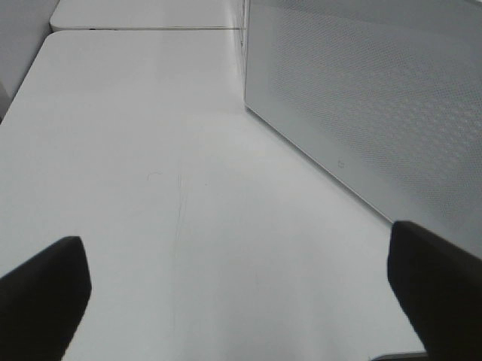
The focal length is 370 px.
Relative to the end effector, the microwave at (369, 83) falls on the right.
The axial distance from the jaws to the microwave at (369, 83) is 25.9 cm.
